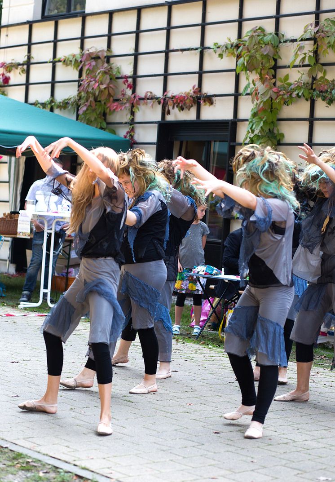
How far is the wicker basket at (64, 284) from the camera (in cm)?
1132.8
